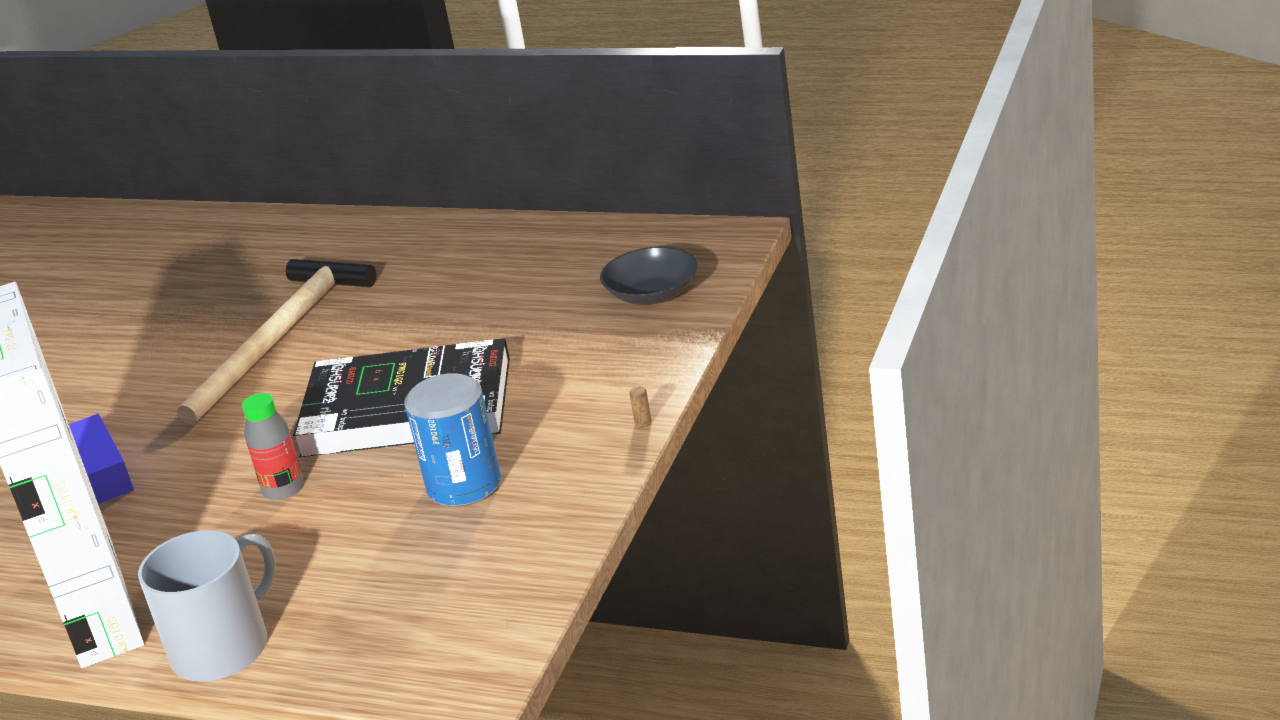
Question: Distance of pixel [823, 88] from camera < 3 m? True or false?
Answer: False.

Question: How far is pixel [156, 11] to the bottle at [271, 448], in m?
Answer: Approximately 3.66 m.

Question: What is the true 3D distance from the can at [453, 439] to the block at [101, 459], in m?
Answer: Approximately 0.40 m.

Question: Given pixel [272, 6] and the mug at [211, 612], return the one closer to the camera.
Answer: The mug at [211, 612].

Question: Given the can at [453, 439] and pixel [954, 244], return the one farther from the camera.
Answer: The can at [453, 439].

